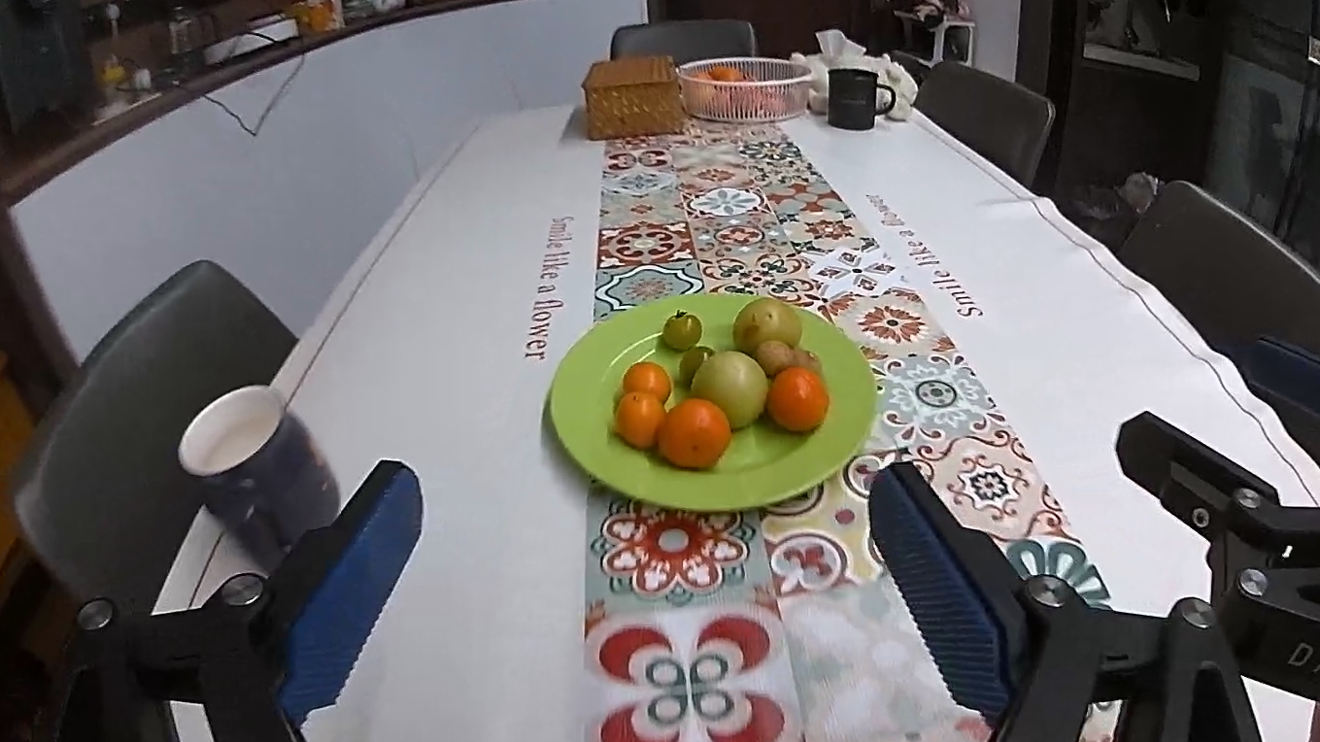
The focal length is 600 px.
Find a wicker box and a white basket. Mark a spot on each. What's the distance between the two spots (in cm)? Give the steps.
Wicker box: at (632, 97), depth ≈ 92.2 cm
White basket: at (773, 92), depth ≈ 94.4 cm
Gap across the image ≈ 23.6 cm
Depth gap = 94.4 − 92.2 = 2.2 cm
Total distance = √(gap across the image² + depth gap²) = √(23.6² + 2.2²) = 23.7 cm
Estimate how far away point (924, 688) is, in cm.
21.8
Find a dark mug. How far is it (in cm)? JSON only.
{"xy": [254, 460], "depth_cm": 26.8}
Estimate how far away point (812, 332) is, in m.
0.437
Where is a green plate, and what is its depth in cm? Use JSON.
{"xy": [767, 465], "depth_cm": 33.9}
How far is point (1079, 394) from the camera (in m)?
0.367
